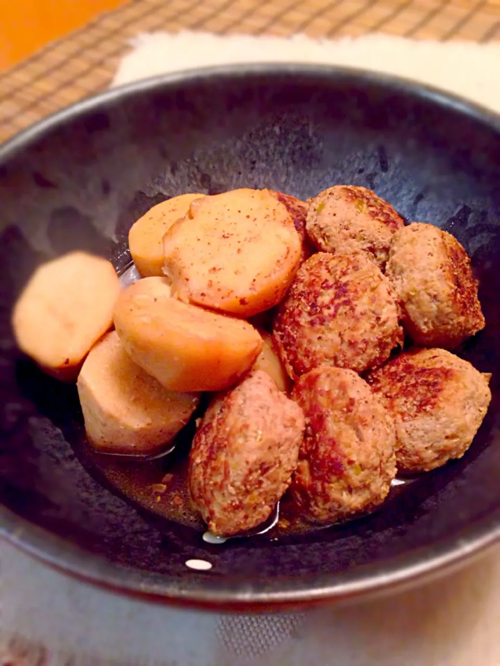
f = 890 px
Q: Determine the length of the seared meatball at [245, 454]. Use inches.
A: 2
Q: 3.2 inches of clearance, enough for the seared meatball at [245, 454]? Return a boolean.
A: True
